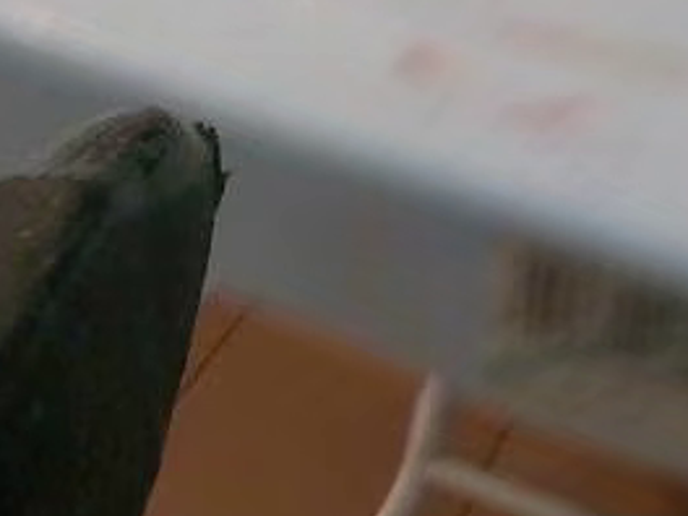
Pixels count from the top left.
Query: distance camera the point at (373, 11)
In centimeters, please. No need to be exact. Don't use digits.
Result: fifteen centimetres
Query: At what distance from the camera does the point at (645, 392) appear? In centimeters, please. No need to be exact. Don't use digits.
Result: fourteen centimetres
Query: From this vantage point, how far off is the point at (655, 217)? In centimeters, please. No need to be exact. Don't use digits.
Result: thirteen centimetres
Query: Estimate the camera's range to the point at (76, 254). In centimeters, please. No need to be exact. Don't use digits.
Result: seven centimetres
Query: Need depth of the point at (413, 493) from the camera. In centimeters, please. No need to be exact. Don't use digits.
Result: seventy-nine centimetres
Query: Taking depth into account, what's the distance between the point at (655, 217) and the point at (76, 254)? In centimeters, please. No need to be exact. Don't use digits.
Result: eight centimetres
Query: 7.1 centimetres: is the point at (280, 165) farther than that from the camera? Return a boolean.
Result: true
